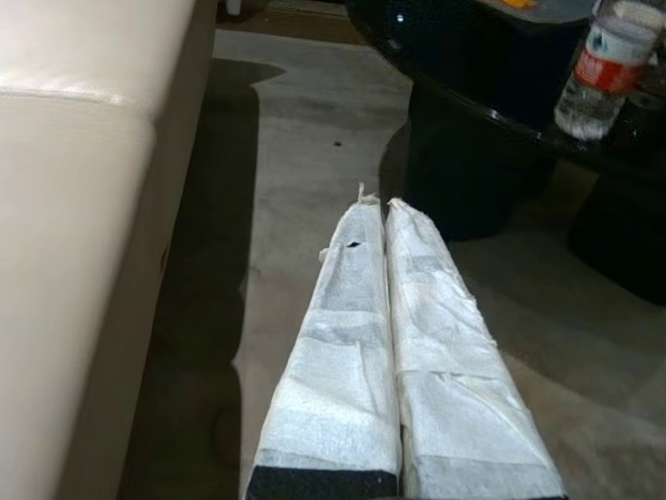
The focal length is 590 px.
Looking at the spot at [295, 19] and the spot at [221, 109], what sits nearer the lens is the spot at [221, 109].
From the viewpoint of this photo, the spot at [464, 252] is 118 centimeters away.
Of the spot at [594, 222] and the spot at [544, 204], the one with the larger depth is the spot at [544, 204].
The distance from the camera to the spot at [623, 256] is 114 centimeters.
